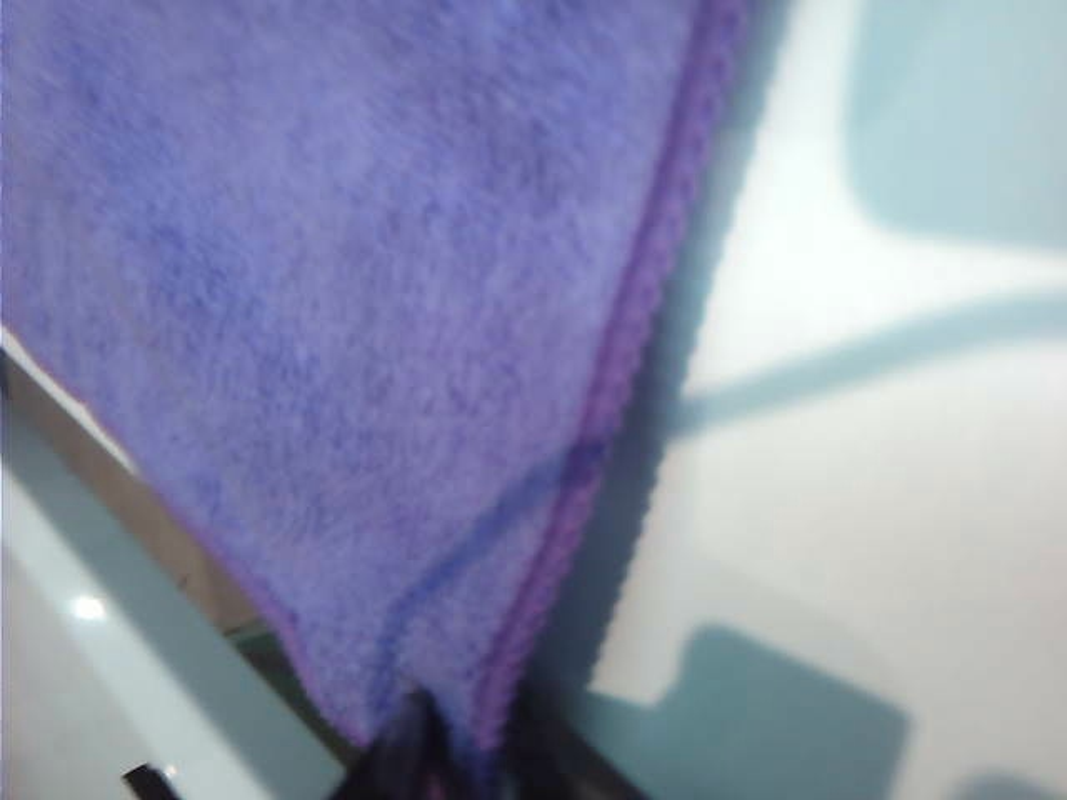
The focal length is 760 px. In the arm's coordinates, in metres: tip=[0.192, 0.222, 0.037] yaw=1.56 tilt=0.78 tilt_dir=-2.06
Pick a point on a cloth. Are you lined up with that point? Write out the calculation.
Cloth: at (335, 300)
Spot straight below the gripper: (472, 692)
Gap right in the picture: about -0.030 m
Gap up in the picture: about 0.047 m
Picture right, in the arm's axes = (cos(yaw), sin(yaw)) = (cos(1.56), sin(1.56)) = (0.011, 1.000)
Picture up, in the arm's axes = (-sin(yaw), cos(yaw)) = (-1.000, 0.011)
Move = gap right * picture right + gap up * picture up = -0.030 * (0.011, 1.000) + 0.047 * (-1.000, 0.011) = (-0.047, -0.029) m
Goal = tip + move = (0.192, 0.222) + (-0.047, -0.029) = (0.145, 0.193) m
Distance to move = sqrt((-0.047)^2 + (-0.029)^2) = 0.055 m
Lined up (within 0.02 m)? 0.055 >= 0.02, so no
